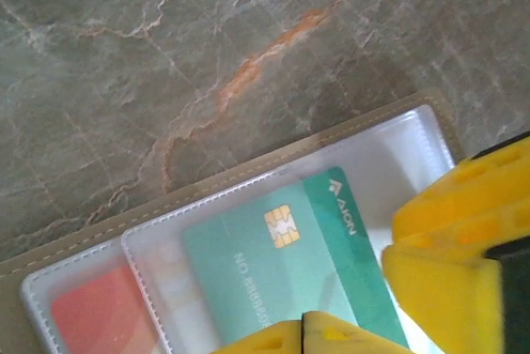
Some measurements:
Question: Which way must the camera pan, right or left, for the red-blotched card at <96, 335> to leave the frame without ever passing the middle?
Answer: right

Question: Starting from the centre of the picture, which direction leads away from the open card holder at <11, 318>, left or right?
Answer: right

